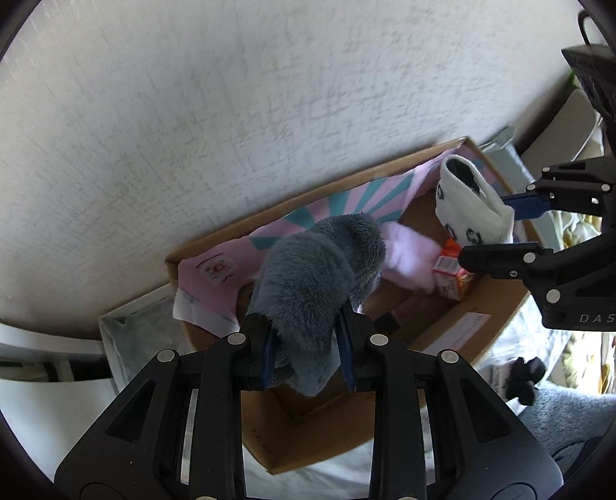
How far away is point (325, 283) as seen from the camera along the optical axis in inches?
4.01

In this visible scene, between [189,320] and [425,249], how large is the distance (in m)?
0.23

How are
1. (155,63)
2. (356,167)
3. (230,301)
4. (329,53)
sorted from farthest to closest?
(230,301), (356,167), (329,53), (155,63)

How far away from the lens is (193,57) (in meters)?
0.06

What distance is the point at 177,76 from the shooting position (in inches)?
2.51

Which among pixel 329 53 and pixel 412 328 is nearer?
pixel 329 53

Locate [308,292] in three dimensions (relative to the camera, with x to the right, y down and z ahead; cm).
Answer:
(0.0, 2.2, 9.8)

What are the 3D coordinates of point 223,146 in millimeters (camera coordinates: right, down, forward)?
(-43, -47, 108)

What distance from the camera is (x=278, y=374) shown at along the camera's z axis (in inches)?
3.94

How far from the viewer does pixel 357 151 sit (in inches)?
6.50

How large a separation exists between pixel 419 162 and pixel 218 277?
8.17 inches

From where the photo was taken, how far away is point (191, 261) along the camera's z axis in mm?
158

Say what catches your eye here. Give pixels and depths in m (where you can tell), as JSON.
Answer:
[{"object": "white sock", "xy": [470, 200]}, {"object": "pale wall", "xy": [231, 115], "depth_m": 0.094}, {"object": "textured wall", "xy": [270, 115], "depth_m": 0.105}]

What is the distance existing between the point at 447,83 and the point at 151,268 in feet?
0.92

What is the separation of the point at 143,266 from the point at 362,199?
19.1 cm

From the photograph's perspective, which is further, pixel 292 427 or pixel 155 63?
pixel 292 427

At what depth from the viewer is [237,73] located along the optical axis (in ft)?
0.25

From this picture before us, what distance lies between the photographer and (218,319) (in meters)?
0.17
